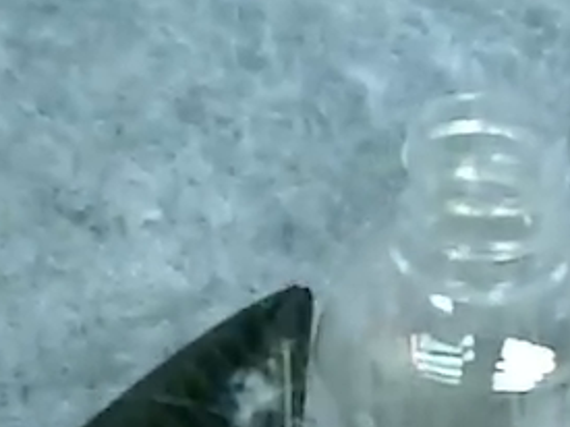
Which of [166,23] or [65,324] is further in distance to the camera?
[65,324]

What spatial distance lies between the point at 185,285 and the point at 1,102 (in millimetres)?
38

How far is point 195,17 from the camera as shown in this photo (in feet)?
0.41

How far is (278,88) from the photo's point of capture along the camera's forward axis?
12.8 cm

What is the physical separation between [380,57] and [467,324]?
0.132 feet

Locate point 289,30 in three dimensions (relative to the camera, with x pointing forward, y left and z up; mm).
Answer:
(124, 0, 24)

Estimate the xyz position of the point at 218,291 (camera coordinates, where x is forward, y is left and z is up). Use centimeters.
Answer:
(14.8, 1.0, -1.2)

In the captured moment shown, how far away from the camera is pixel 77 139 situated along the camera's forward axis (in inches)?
5.45

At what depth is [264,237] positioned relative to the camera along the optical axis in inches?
5.58

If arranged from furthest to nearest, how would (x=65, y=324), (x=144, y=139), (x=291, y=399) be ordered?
(x=65, y=324), (x=144, y=139), (x=291, y=399)

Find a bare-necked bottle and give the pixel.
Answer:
(475,372)

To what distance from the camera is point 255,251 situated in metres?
0.14

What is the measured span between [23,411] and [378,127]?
0.271ft

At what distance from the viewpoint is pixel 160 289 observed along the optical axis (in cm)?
15.0

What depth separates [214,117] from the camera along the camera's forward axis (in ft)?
0.43

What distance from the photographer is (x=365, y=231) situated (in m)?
0.14

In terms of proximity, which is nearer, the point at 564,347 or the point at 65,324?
the point at 564,347

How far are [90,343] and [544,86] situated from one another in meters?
0.08
